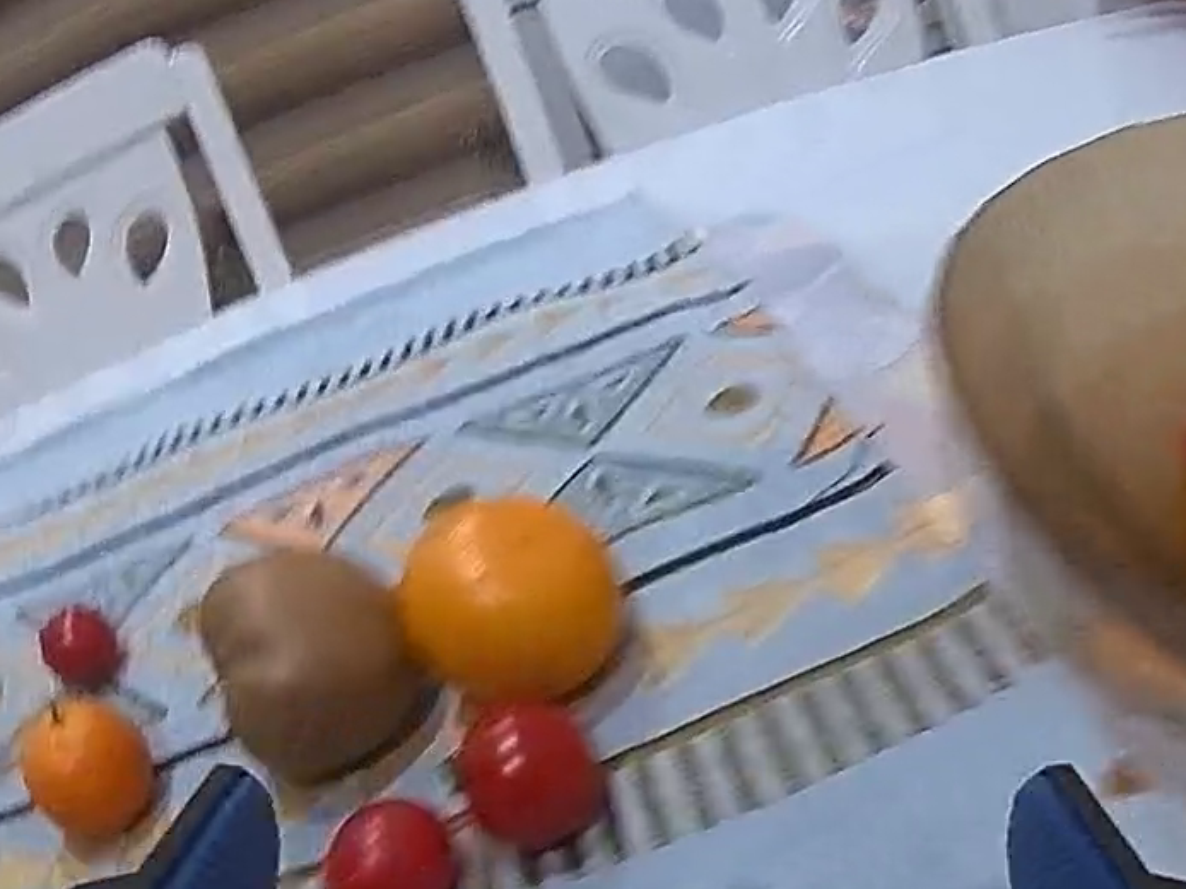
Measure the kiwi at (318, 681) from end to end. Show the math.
Physical size ≈ 6.0 cm
Endpoints: (267, 553), (353, 768)
Size in pixels = √((353 - 267)² + (768 - 553)²) = 232 px
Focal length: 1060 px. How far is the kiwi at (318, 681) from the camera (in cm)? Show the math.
Distance = focal length × physical size / size in pixels = 1060 × 6.0 / 232 = 27.4 cm
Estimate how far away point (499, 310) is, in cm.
46.7
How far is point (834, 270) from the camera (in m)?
0.406
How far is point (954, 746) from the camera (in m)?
0.222
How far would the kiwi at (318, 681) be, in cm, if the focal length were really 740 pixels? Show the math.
Distance = focal length × physical size / size in pixels = 740 × 6.0 / 232 = 19.1 cm
